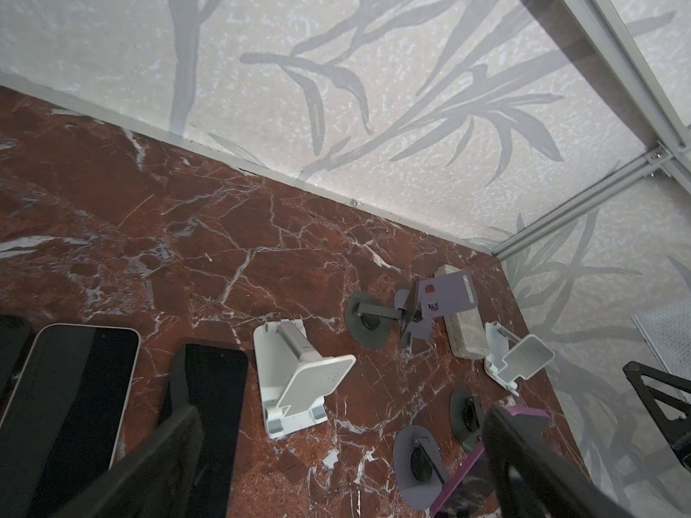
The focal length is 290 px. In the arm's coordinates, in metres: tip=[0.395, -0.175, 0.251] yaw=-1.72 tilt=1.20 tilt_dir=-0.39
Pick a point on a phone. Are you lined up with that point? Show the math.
Phone: pixel (54, 445)
Spot straight below the gripper: (198, 469)
Gap right in the image ≈ -0.105 m
Gap up in the image ≈ 0.011 m
Image right, in the arm's axes = (cos(yaw), sin(yaw)) = (cos(-1.72), sin(-1.72)) = (-0.149, -0.989)
Image up, in the arm's axes = (-sin(yaw), cos(yaw)) = (0.989, -0.149)
Move = gap right * image right + gap up * image up = -0.105 * (-0.149, -0.989) + 0.011 * (0.989, -0.149) = (0.027, 0.102) m
New position = tip + move = (0.395, -0.175) + (0.027, 0.102) = (0.422, -0.073) m
Length of the move = sqrt(0.027^2 + 0.102^2) = 0.106 m
Lined up (within 0.02 m)? 0.106 >= 0.02, so no
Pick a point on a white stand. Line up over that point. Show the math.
White stand: pixel (299, 376)
Spot straight below the gripper: (198, 469)
Gap right in the image ≈ 0.048 m
Gap up in the image ≈ 0.059 m
Image right, in the arm's axes = (cos(yaw), sin(yaw)) = (cos(-1.72), sin(-1.72)) = (-0.149, -0.989)
Image up, in the arm's axes = (-sin(yaw), cos(yaw)) = (0.989, -0.149)
Move = gap right * image right + gap up * image up = 0.048 * (-0.149, -0.989) + 0.059 * (0.989, -0.149) = (0.051, -0.056) m
New position = tip + move = (0.395, -0.175) + (0.051, -0.056) = (0.446, -0.231) m
Length of the move = sqrt(0.051^2 + (-0.056)^2) = 0.076 m
Lined up already (within 0.02 m)? 0.076 >= 0.02, so no
